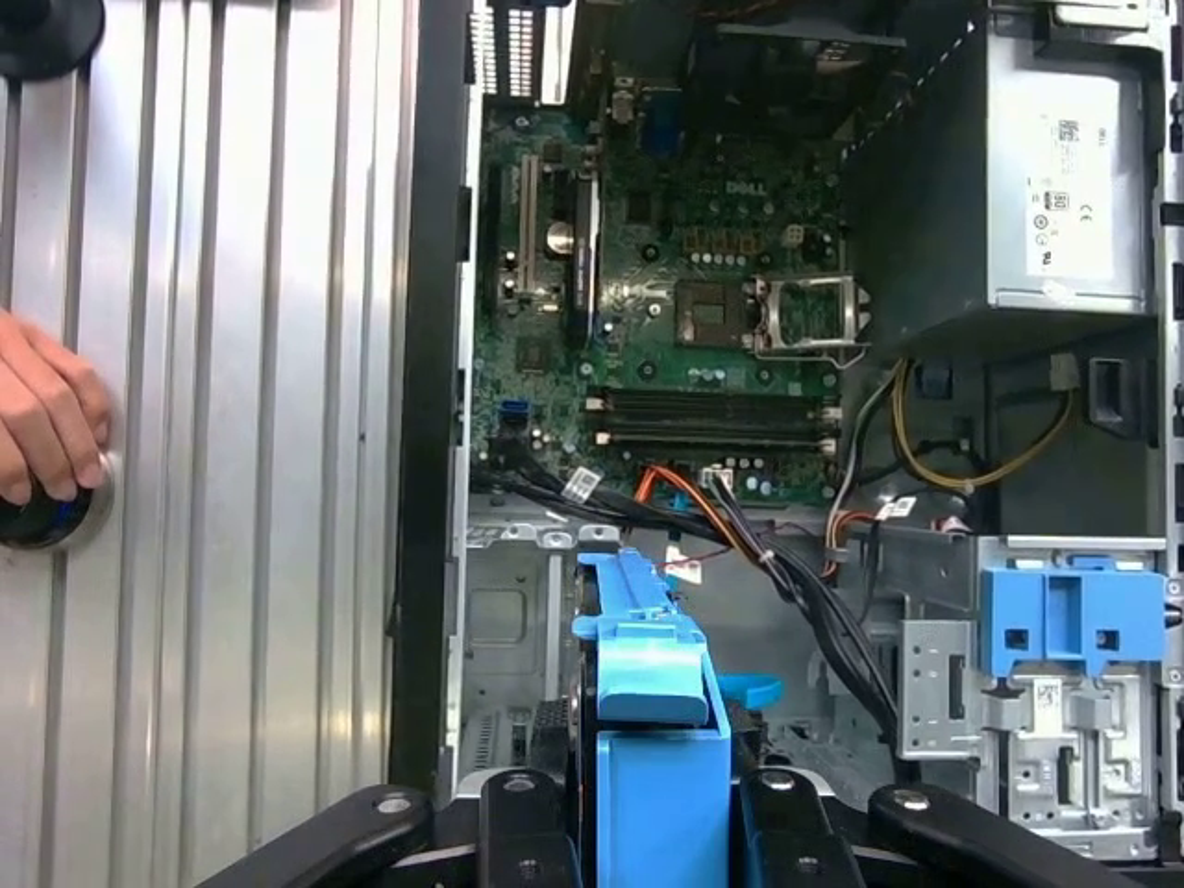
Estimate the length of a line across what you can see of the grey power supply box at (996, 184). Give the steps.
True size: about 17.1 cm
Edges: (846, 184), (1151, 184)
Size in the image = 1151 - 846 = 305 px
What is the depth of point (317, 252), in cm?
46.3
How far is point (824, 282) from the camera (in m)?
0.456
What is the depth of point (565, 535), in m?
0.308
